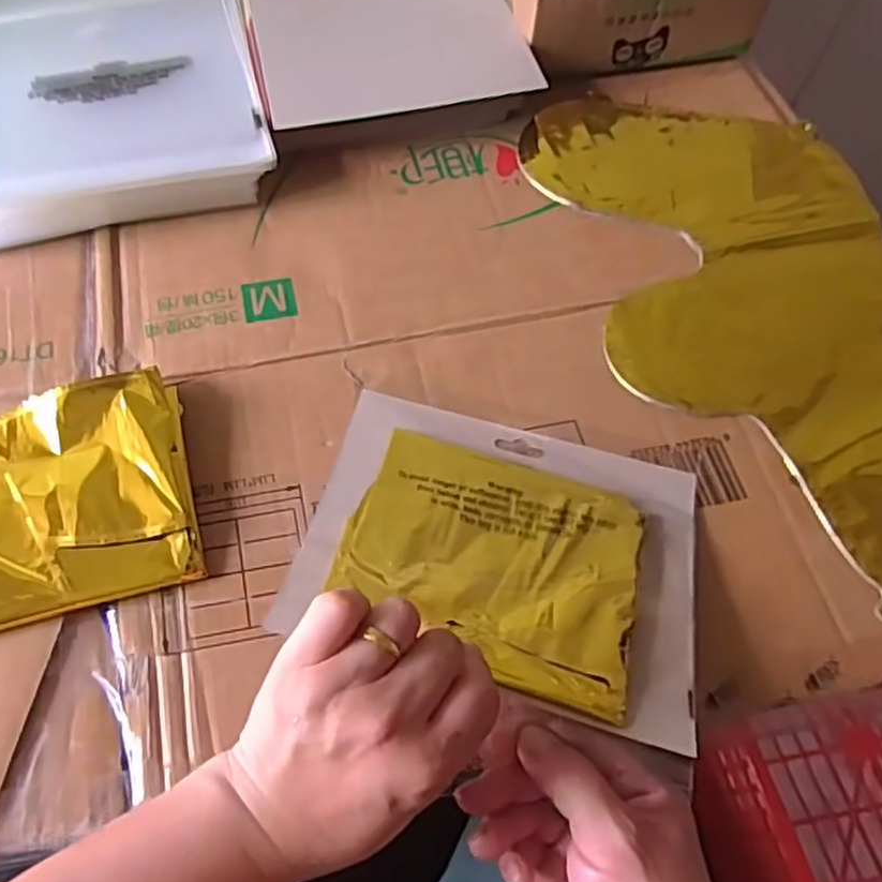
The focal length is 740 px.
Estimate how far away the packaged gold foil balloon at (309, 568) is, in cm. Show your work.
Edges: (268, 607), (696, 736)
True size ≈ 22.7 cm
Size in the image = √((696 − 268)² + (736 − 607)²) = 447 px
Distance from the camera = focal length × true size / size in the image = 740 × 22.7 / 447 = 37.6 cm
